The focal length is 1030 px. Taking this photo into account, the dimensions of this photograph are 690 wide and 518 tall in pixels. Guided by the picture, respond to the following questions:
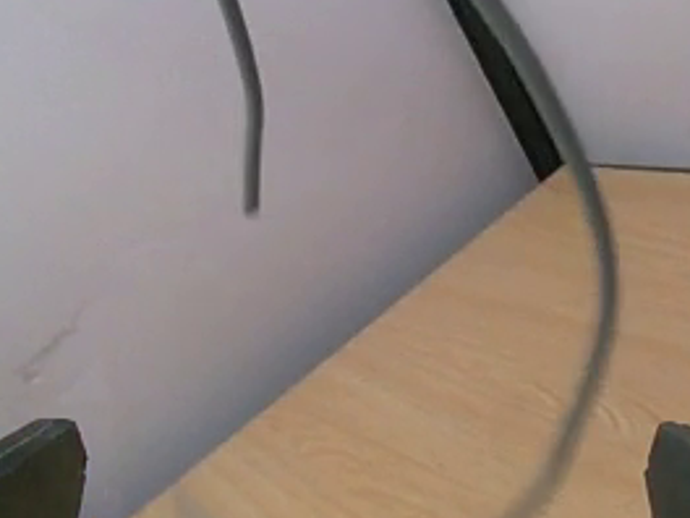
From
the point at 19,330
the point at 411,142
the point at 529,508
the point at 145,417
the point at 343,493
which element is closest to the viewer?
the point at 529,508

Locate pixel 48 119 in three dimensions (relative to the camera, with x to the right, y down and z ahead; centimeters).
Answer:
(-23.1, -10.7, 79.3)

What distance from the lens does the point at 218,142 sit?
853mm

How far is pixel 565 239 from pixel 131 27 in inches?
14.91

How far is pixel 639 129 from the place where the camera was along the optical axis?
878 mm

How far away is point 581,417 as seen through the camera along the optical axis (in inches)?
23.81

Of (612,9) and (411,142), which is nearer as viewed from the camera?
(612,9)

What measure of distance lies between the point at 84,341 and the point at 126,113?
0.185 m

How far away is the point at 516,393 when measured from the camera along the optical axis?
0.663m

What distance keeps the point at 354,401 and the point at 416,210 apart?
240mm

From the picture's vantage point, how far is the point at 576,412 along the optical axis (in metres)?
0.613

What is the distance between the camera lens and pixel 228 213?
2.839ft

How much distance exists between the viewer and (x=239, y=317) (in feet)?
2.887

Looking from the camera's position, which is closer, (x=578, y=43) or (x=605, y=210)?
(x=605, y=210)

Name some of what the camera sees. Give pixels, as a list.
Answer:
- held wire [605, 260]

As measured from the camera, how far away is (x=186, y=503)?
773mm

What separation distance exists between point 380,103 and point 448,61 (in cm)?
7.9

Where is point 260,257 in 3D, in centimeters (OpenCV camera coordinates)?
(-7.8, -0.2, 88.2)
